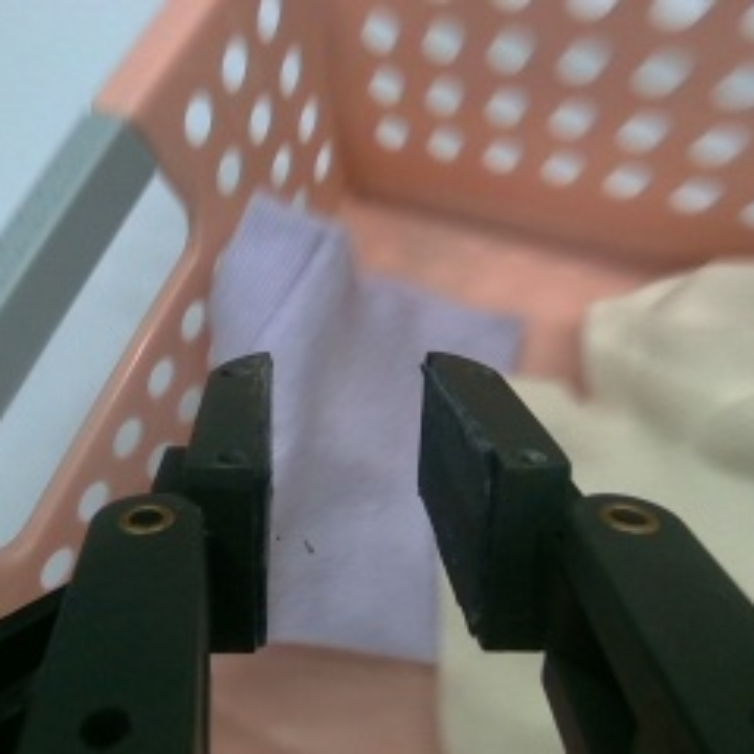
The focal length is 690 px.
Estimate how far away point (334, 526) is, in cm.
16.4
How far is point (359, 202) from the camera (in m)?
0.199
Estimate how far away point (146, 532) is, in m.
0.069
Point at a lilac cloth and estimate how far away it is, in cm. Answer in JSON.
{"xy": [347, 328], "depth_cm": 17.8}
